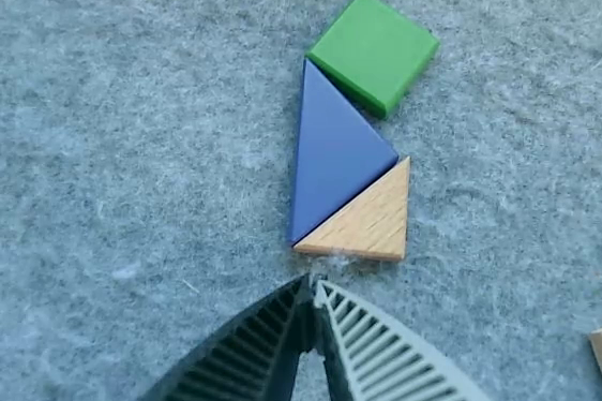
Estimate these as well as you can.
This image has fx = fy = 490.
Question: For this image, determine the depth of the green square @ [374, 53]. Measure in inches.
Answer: 6.3 in.

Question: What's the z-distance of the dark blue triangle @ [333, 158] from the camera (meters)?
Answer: 0.150 m.

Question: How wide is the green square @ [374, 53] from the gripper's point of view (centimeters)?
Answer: 3.2 cm.

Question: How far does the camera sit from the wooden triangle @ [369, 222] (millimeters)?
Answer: 146 mm.

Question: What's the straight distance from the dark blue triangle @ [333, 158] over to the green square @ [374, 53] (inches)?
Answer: 1.5 in.

